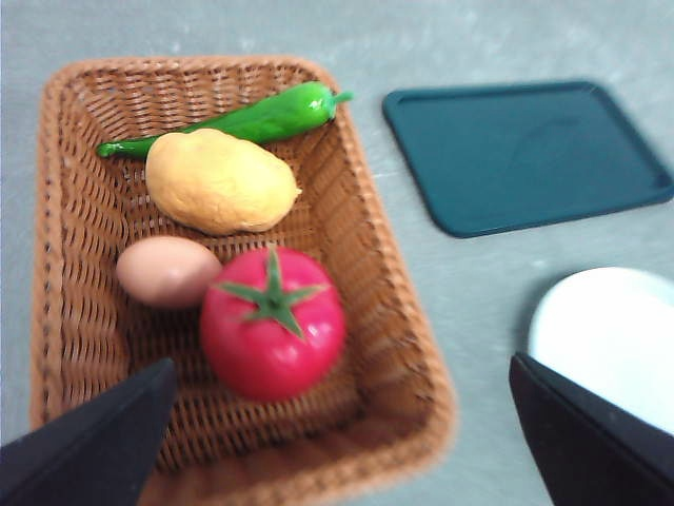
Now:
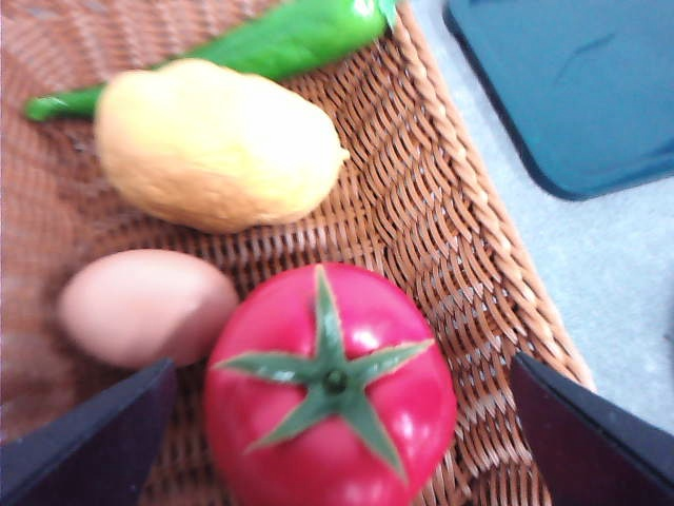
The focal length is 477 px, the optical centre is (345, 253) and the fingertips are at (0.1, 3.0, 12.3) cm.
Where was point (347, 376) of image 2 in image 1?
[281, 300]
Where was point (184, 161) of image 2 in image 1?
[199, 185]
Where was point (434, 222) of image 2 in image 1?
[352, 237]
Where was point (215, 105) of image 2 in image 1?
[220, 156]
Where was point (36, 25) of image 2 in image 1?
[110, 100]
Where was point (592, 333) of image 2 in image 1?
[460, 322]
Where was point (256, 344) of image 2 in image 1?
[233, 280]
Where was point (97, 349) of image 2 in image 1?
[136, 292]
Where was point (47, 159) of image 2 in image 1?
[108, 182]
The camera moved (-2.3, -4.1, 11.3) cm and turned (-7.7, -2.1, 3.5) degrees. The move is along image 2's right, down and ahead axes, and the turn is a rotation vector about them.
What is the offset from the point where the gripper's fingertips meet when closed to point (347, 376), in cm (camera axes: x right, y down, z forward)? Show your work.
Match in image 1: (281, 300)
Lens distortion: small
With the camera's turn undone = (281, 300) rotated by (7.7, 2.1, -3.5) degrees = (300, 239)
Disparity in y = 239 - 376 = -137 px
Pixels from centre = 239 - 253 = -14 px
Depth = (focal length * move down - pixels from centre * move ahead) / disparity = (477 * (-4.1) - (-14) * 11.3) / (-137) = (-1955.7 - (-158.2)) / (-137) = -1797.5 / (-137) = 13.1 cm
Right of the camera = (x - centre x) * depth / focal length = (347 - 345) * 13.1 / 477 = 0.1 cm
Down from the camera = (y - centre y) * depth / focal length = (376 - 253) * 13.1 / 477 = 3.4 cm
Offset = (right, down, depth) - fingertips = (0.1, 3.4, 13.1) - (0.1, 3.0, 12.3) = (0.0, 0.4, 0.8) cm
Between the fingers? maybe
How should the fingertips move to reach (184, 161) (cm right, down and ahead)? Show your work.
Match in image 1: (199, 185)
Lens distortion: small
With the camera's turn undone = (199, 185) rotated by (7.7, 2.1, -3.5) degrees = (208, 128)
Disparity in y = 128 - 161 = -33 px
Pixels from centre = 128 - 253 = -125 px
Depth = (focal length * move down - pixels from centre * move ahead) / disparity = (477 * (-4.1) - (-125) * 11.3) / (-33) = (-1955.7 - (-1412.5)) / (-33) = -543.2 / (-33) = 16.5 cm
Right of the camera = (x - centre x) * depth / focal length = (184 - 345) * 16.5 / 477 = -5.6 cm
Down from the camera = (y - centre y) * depth / focal length = (161 - 253) * 16.5 / 477 = -3.2 cm
Offset = (right, down, depth) - fingertips = (-5.6, -3.2, 16.5) - (0.1, 3.0, 12.3) = (-5.7, -6.2, 4.2) cm
Between the fingers? no
